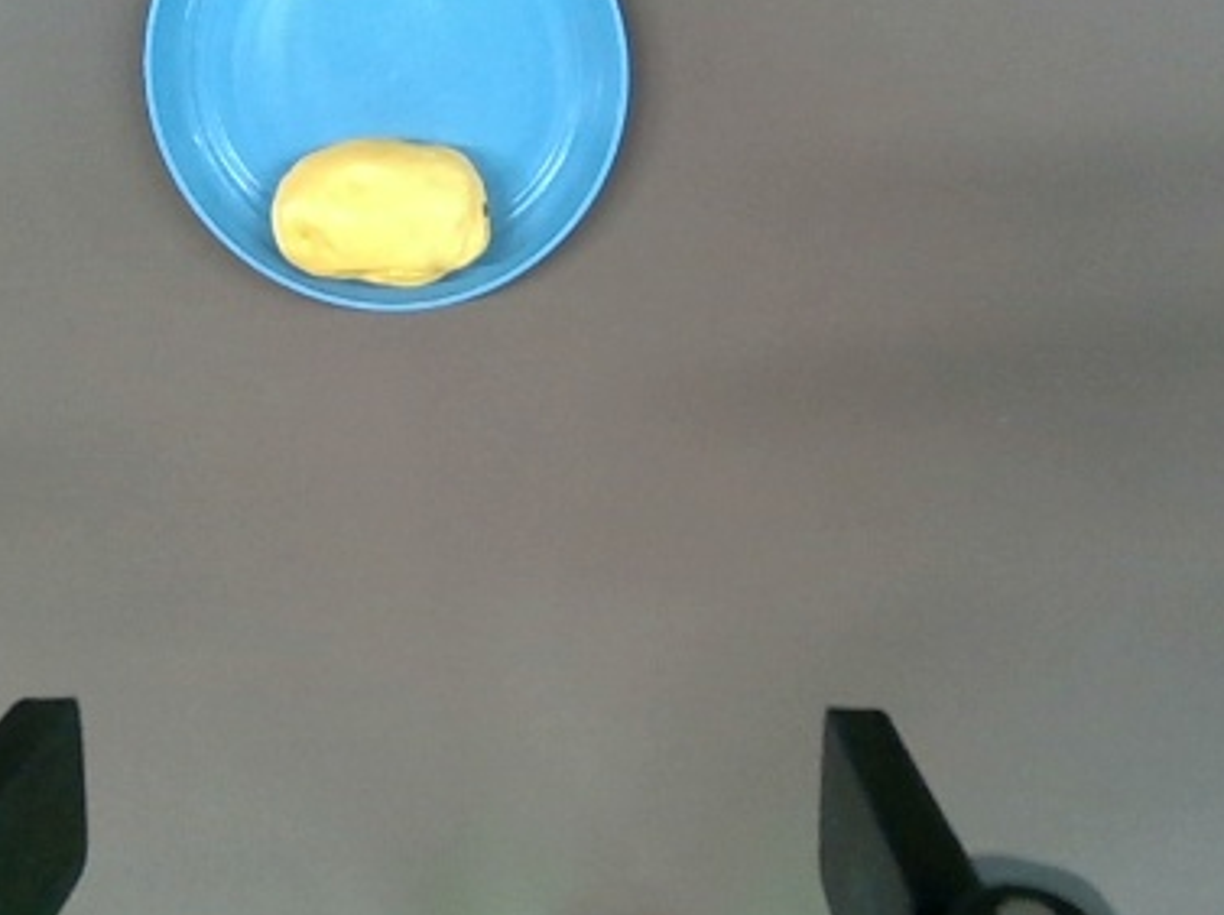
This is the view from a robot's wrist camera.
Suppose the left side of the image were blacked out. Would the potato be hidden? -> Yes
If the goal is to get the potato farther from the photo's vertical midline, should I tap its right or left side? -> Right
